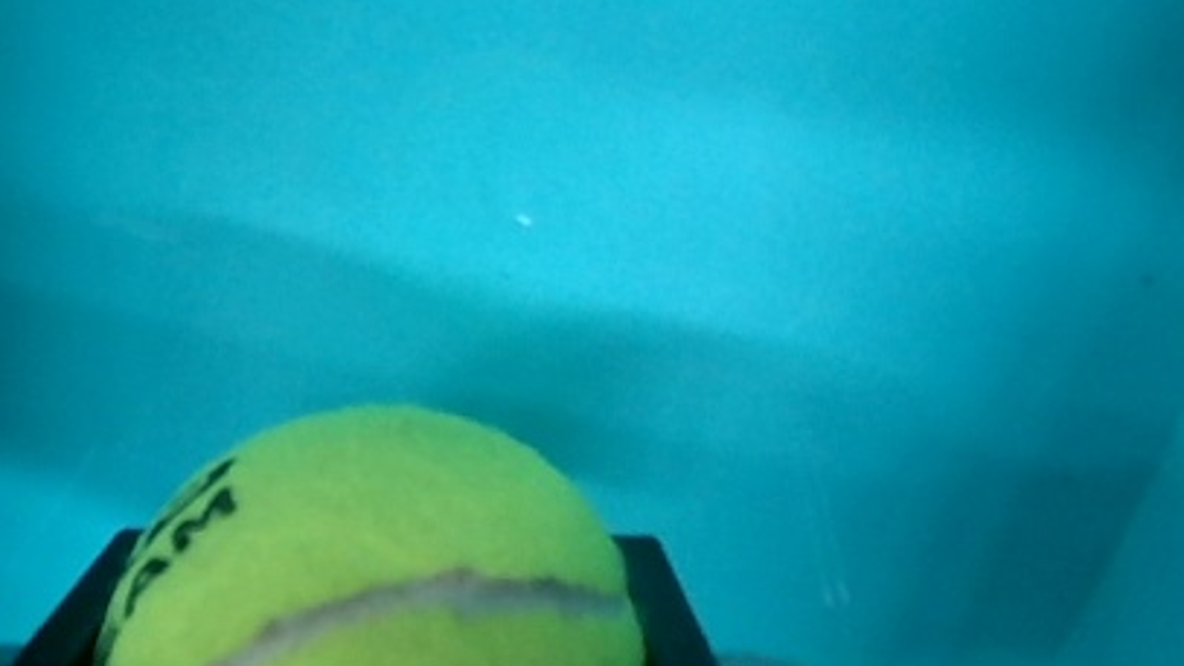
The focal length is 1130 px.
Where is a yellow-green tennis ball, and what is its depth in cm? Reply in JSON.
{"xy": [368, 664], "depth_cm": 10.8}
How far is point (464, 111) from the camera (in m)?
0.183
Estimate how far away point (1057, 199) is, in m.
0.176
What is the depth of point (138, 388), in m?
0.216
